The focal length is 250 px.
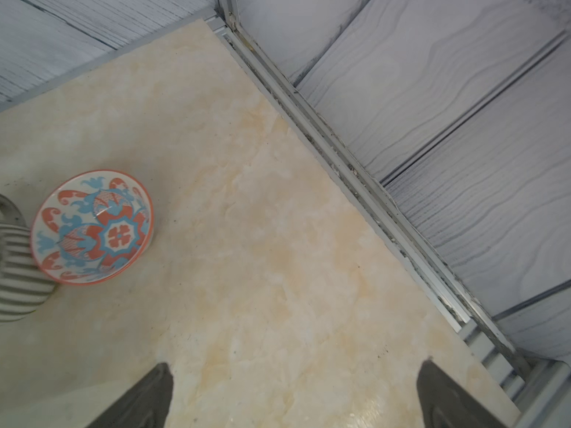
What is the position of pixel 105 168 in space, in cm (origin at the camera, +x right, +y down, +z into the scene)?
(-24.0, -5.6, 34.5)

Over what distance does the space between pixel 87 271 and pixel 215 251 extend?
5.11 inches

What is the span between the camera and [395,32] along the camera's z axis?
267 mm

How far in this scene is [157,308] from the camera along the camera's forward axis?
0.937 ft

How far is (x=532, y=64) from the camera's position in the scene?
0.194 m

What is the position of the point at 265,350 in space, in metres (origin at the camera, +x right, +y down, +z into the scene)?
(-0.022, 0.143, 0.270)

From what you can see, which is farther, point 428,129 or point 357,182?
point 357,182

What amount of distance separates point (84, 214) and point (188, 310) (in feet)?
0.496

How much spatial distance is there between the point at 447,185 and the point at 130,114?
0.441 metres

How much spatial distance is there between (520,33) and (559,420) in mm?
360

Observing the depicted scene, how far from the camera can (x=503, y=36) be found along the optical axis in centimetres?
20.0

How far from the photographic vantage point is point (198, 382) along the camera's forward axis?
10.25 inches

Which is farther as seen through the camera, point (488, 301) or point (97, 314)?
point (488, 301)

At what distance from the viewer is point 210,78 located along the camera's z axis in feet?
1.301

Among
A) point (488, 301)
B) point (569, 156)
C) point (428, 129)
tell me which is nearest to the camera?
point (569, 156)

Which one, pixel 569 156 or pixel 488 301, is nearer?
pixel 569 156

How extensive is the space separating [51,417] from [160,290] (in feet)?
0.484

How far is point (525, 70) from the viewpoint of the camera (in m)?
0.198

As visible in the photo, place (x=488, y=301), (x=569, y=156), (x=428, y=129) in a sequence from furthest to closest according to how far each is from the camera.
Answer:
(x=488, y=301)
(x=428, y=129)
(x=569, y=156)

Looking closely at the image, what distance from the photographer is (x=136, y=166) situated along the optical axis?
0.345m

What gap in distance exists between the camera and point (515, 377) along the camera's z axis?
0.272 metres

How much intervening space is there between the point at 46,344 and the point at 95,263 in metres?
0.099

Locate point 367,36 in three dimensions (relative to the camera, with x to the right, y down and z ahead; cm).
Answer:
(9.7, -19.2, 29.4)
